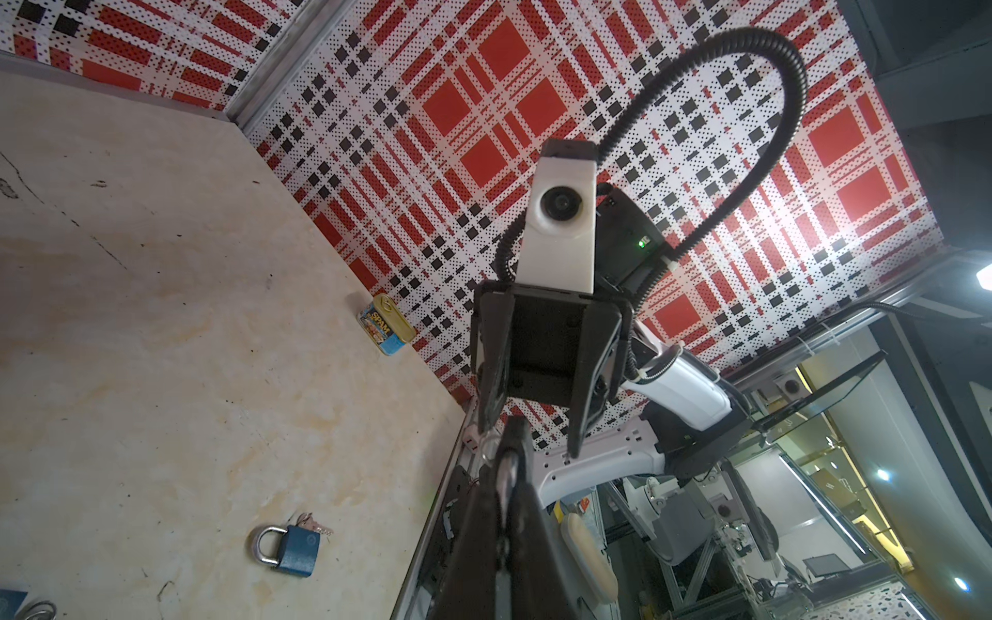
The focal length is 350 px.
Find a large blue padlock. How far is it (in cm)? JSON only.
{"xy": [294, 560], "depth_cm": 34.0}
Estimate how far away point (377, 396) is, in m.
0.57
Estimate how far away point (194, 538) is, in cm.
29.9
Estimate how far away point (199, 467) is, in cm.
32.9
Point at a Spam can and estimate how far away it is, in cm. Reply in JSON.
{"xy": [390, 330], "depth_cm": 63.5}
